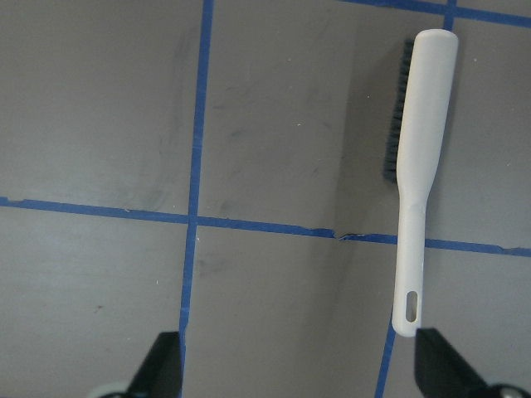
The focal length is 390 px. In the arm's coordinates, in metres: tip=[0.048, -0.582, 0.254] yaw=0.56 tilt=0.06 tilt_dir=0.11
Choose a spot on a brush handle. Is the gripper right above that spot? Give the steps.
Brush handle: pixel (432, 66)
Going straight down, the gripper lands at: (267, 223)
Gap right in the image ≈ 0.145 m
Gap up in the image ≈ 0.147 m
Image right, in the arm's axes = (cos(yaw), sin(yaw)) = (cos(0.56), sin(0.56)) = (0.847, 0.531)
Image up, in the arm's axes = (-sin(yaw), cos(yaw)) = (-0.531, 0.847)
Move = gap right × image right + gap up × image up = 0.145 × (0.847, 0.531) + 0.147 × (-0.531, 0.847) = (0.045, 0.202) m
Target = tip + move = (0.048, -0.582) + (0.045, 0.202) = (0.093, -0.380) m
Length of the move = √(0.045² + 0.202²) = 0.207 m
Lined up (within 0.02 m)? 0.207 ≥ 0.02, so no
